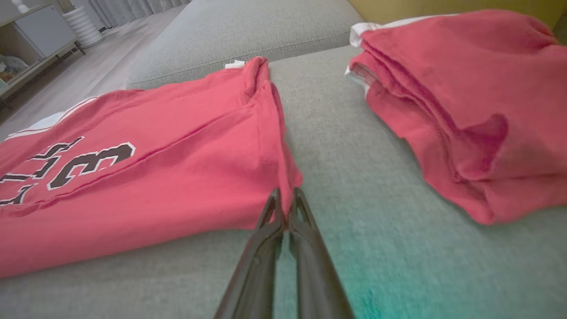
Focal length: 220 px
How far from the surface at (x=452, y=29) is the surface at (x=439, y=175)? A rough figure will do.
It's about 11 cm.
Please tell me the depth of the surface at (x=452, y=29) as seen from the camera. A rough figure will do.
Somewhere near 14 cm.
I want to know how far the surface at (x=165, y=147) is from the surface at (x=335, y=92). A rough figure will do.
Straight line: 15 cm.
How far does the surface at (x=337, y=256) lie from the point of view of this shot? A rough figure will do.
Estimated at 11 cm.
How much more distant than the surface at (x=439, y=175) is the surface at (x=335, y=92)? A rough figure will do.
Depth difference is 7 cm.
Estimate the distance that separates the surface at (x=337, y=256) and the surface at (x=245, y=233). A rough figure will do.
Close to 5 cm.
